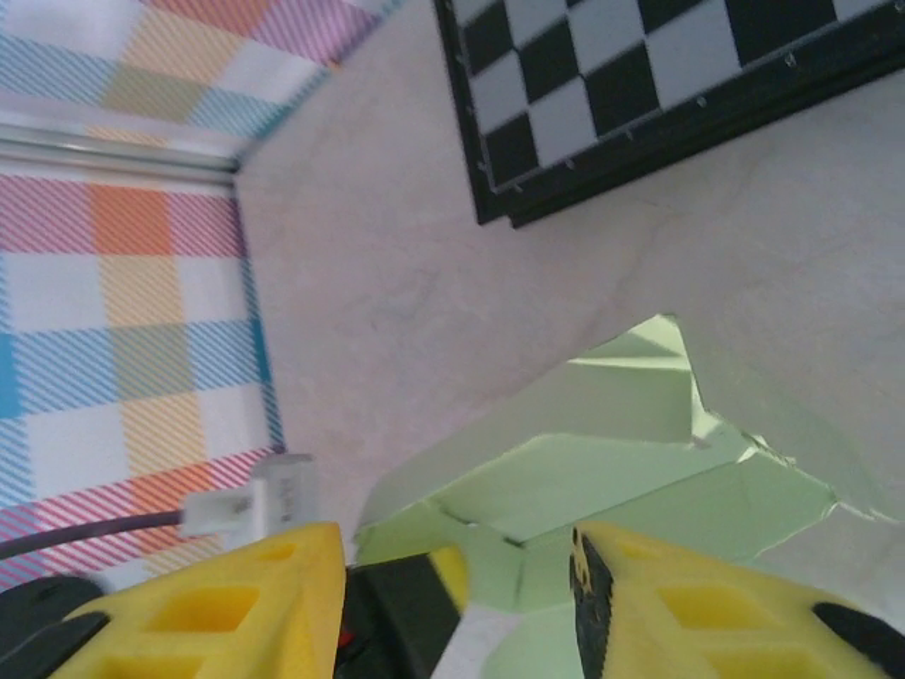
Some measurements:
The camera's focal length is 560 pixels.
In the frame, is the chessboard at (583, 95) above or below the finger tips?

above

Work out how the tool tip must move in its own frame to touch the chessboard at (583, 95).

right 7.8 cm; up 5.9 cm; forward 28.8 cm

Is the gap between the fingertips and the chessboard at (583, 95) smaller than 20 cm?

no

